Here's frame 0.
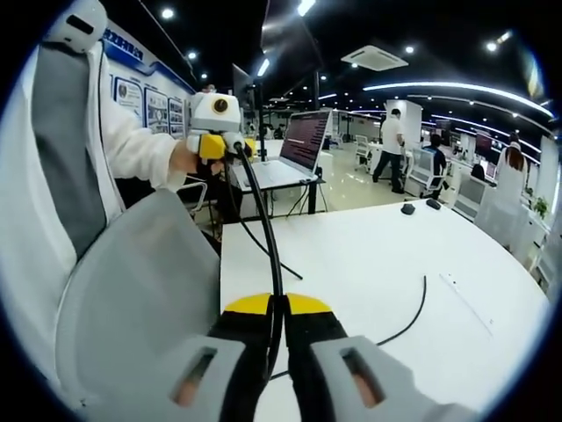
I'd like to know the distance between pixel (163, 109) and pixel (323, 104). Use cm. 477.2 centimetres.
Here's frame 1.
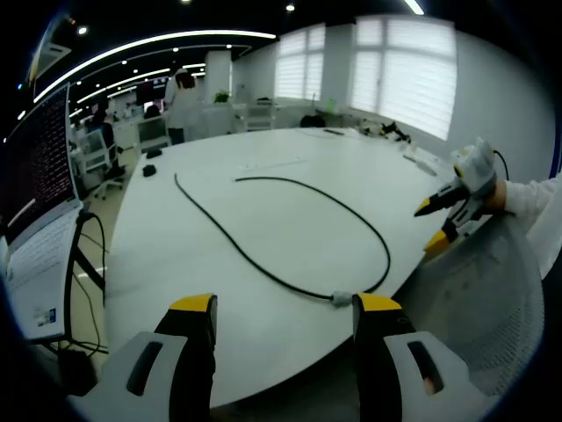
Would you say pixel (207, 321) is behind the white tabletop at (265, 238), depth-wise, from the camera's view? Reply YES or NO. NO.
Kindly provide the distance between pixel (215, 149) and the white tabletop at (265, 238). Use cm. 66.7 centimetres.
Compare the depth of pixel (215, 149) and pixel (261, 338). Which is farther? Pixel (215, 149).
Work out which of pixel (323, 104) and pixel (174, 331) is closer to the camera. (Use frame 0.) Pixel (174, 331).
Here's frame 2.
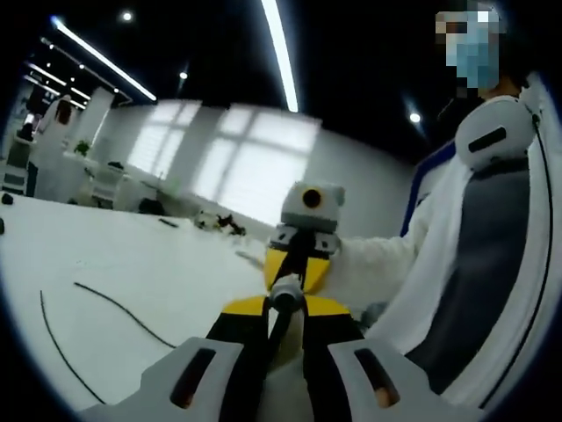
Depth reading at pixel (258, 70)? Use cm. 216.1 centimetres.
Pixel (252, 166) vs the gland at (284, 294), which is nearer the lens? The gland at (284, 294).
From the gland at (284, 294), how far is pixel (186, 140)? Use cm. 349.3 centimetres.
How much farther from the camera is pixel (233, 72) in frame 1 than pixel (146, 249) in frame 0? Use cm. 465.5 centimetres.
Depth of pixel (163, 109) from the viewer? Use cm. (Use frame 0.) 219.3 centimetres.
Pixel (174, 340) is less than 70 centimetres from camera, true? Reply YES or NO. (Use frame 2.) YES.
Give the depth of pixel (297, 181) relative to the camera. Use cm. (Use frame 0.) 60.5 centimetres.
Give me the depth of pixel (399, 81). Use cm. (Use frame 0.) 296.9 centimetres.
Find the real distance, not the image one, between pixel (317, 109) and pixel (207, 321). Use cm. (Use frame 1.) 317.8 centimetres.
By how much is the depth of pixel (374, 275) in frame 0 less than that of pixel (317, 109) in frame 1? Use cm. 227.2 centimetres.
